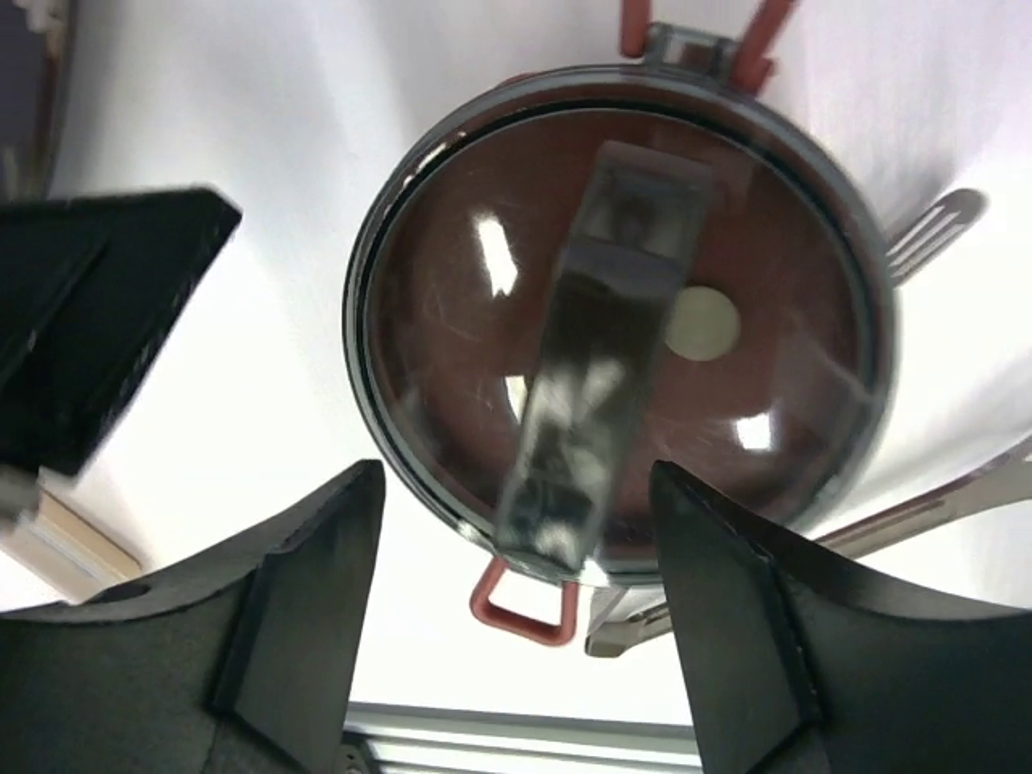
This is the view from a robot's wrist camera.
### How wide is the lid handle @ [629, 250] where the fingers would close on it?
2.4 centimetres, roughly.

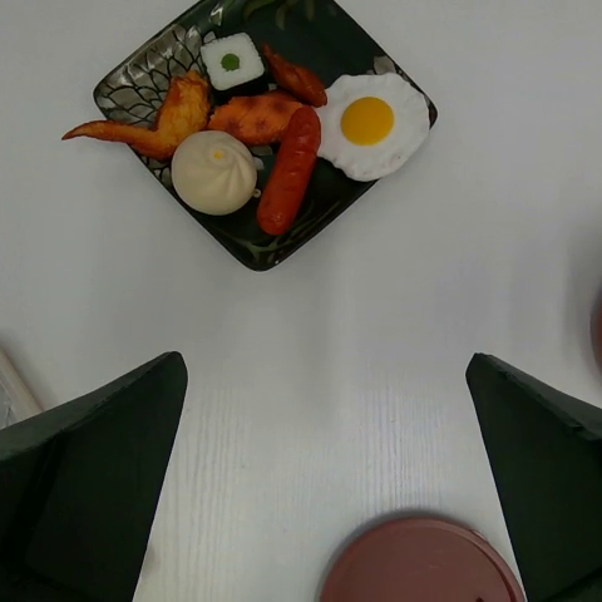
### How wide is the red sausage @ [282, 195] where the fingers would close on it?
2.6 centimetres, roughly.

